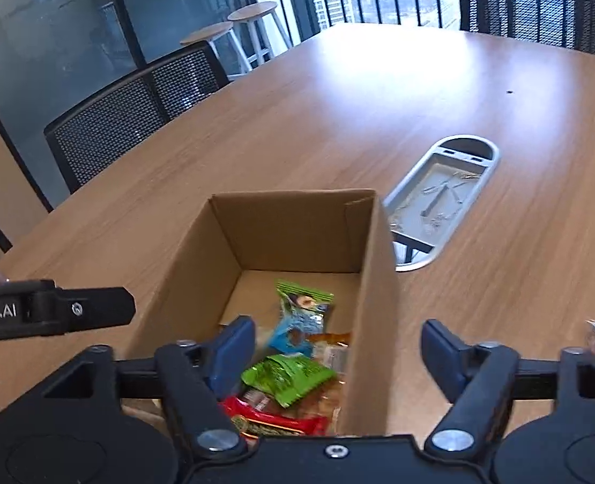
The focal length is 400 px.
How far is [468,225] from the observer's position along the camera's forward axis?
39.0cm

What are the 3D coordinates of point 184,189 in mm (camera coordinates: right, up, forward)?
(-169, 77, 574)

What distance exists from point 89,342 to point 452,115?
57.5cm

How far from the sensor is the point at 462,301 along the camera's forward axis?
0.329 metres

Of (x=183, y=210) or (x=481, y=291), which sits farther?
(x=183, y=210)

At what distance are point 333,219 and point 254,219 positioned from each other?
0.239 ft

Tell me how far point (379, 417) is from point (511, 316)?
148 mm

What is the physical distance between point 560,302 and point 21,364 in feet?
1.969

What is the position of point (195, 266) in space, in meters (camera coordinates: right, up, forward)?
(-0.087, -0.021, 0.333)

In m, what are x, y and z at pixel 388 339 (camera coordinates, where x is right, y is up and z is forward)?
(0.070, -0.076, 0.297)

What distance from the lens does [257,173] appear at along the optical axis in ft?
1.824

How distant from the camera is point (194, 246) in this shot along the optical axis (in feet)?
1.086

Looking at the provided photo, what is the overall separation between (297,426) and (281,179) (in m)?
0.352

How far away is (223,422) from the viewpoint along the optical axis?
6.4 centimetres

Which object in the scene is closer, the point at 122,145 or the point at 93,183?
the point at 93,183

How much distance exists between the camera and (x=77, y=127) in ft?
2.576

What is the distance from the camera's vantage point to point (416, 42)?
2.597 ft

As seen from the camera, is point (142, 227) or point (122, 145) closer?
point (142, 227)

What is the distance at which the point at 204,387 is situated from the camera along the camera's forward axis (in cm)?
7.6

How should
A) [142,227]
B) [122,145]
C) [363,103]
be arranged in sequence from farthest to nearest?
[122,145] → [363,103] → [142,227]

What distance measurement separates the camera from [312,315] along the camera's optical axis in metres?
0.322

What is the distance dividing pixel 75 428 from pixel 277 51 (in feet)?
7.919

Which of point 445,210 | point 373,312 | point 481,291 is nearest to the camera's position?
point 373,312
